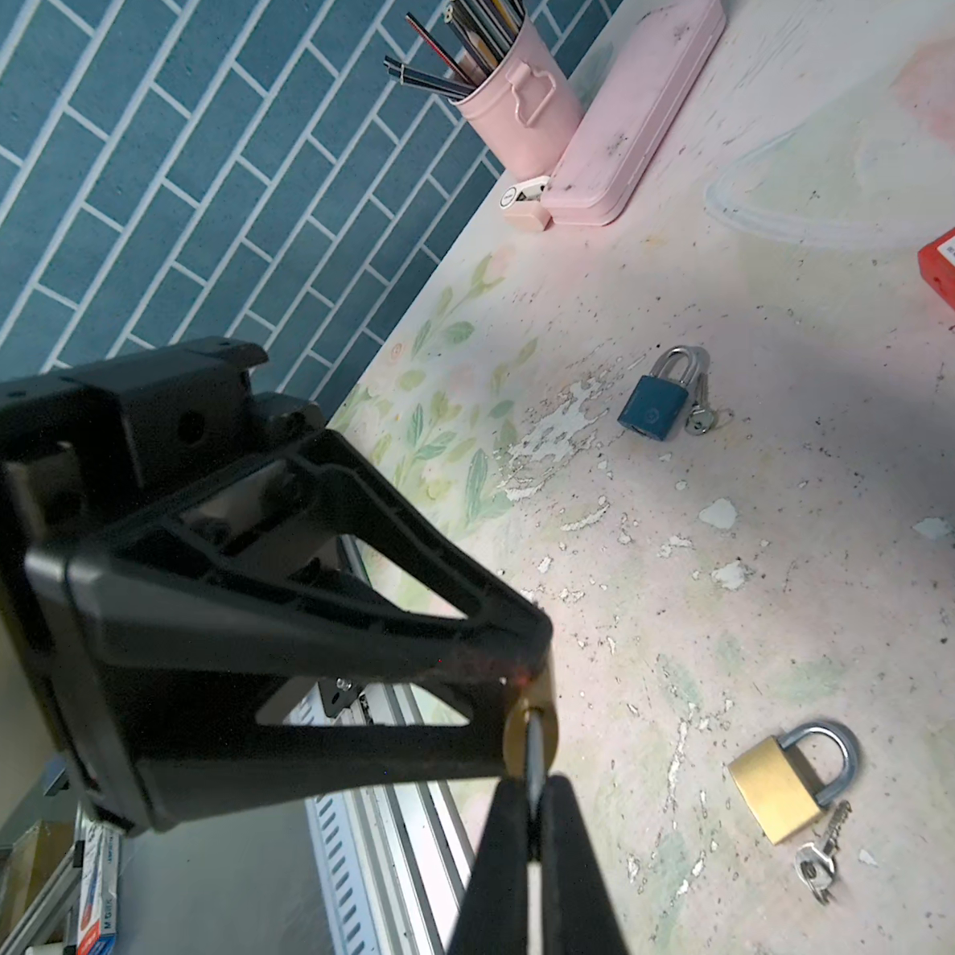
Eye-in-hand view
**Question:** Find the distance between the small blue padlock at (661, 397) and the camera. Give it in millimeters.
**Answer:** roughly 359 millimeters

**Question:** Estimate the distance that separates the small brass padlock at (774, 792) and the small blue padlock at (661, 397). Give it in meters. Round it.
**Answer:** roughly 0.22 meters

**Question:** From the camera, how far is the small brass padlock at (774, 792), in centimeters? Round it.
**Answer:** roughly 25 centimeters

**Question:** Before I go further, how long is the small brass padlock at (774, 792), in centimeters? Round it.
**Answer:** roughly 5 centimeters

